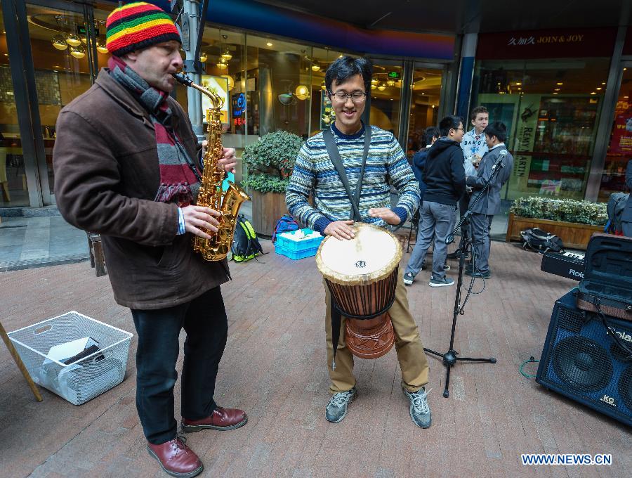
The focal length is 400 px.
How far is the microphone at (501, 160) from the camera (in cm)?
314.6
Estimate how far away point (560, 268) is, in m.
3.297
